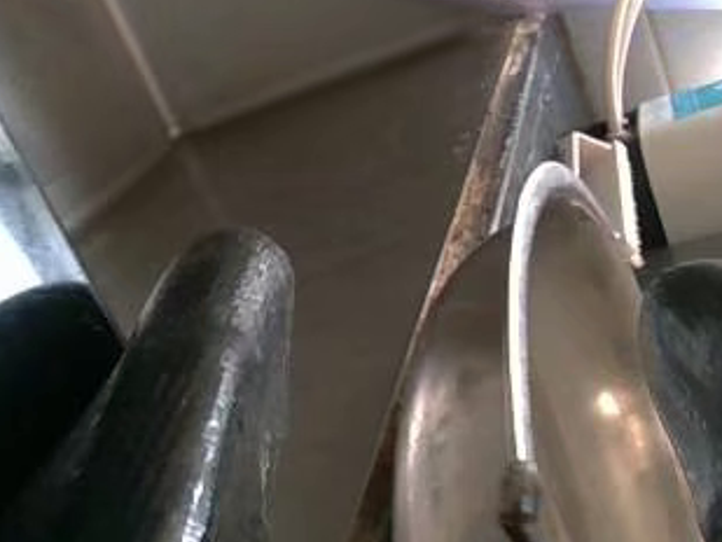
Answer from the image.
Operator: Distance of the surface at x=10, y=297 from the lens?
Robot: about 7.8cm
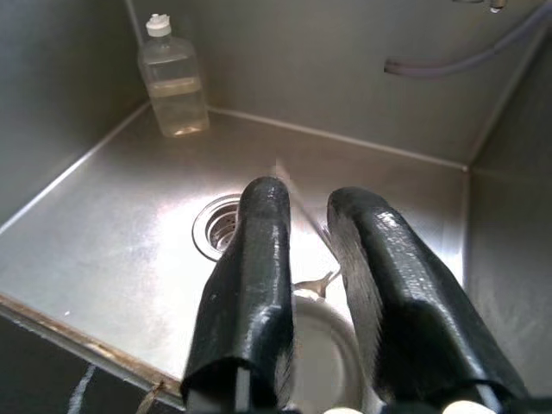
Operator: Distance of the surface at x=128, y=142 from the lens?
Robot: about 51.7cm
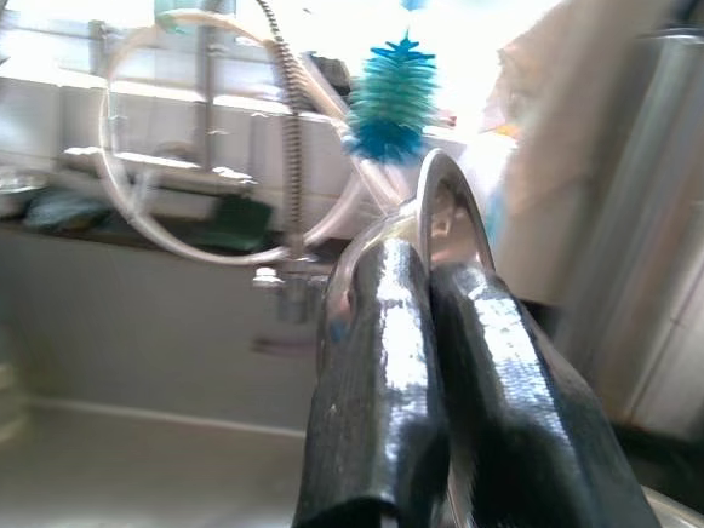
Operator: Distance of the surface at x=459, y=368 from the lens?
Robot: about 6.5cm
